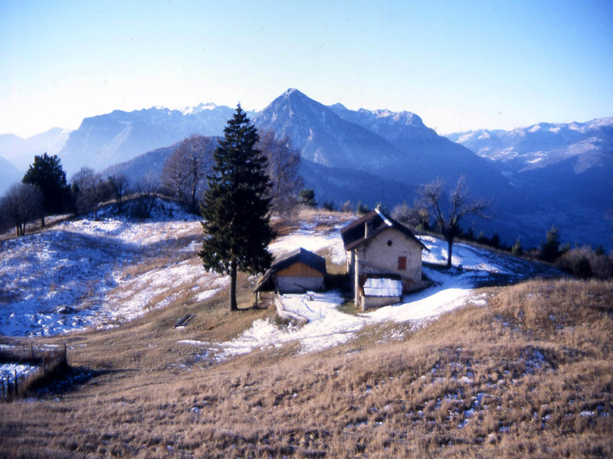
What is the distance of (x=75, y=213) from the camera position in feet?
218

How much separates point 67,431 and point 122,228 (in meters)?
54.2

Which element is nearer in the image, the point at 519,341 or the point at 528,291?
the point at 519,341

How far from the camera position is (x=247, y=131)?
1172 inches

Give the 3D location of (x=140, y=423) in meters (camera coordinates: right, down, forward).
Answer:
(-4.88, 5.71, 10.84)

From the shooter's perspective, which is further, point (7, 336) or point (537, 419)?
point (7, 336)

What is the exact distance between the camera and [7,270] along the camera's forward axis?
3991 centimetres

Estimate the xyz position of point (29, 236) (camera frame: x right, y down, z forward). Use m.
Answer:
(-35.62, 0.94, 47.41)

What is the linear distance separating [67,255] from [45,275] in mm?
5027

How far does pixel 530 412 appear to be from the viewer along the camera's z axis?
10578mm

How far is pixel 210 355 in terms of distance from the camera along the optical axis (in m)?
21.9

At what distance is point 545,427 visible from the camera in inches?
390

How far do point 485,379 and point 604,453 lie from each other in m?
4.37

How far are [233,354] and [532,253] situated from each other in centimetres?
5476

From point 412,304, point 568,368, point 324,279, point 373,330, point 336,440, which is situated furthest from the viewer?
point 324,279

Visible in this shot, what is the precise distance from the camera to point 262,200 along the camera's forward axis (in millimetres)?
30250

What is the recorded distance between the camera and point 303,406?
12.3m

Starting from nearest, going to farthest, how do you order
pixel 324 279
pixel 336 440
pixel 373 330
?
pixel 336 440 < pixel 373 330 < pixel 324 279

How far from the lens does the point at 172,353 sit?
2234 cm

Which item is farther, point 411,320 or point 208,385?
point 411,320

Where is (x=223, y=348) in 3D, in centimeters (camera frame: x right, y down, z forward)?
(-526, 754, 2333)

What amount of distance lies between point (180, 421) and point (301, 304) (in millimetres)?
18423

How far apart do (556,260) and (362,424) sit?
185ft
